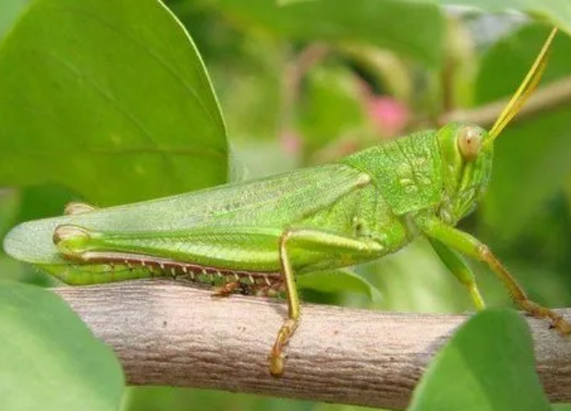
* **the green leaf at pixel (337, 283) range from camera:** 23.3 centimetres
